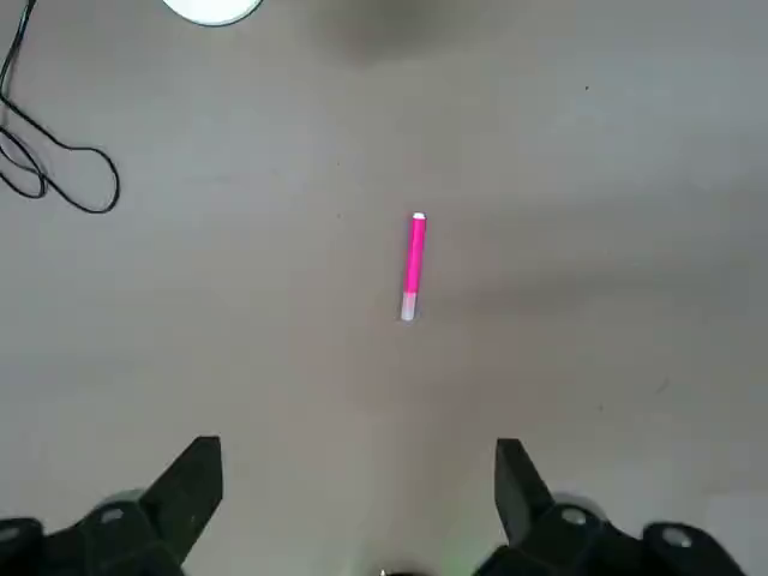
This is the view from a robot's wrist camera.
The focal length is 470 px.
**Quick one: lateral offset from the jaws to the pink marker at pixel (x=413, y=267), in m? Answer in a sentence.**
Measured left/right from the fingertips, the pink marker at pixel (x=413, y=267) sits 0.034 m right.

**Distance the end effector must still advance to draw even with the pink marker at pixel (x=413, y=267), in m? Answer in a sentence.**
Along the tool axis, the pink marker at pixel (x=413, y=267) sits beyond the tool tip by 0.414 m.

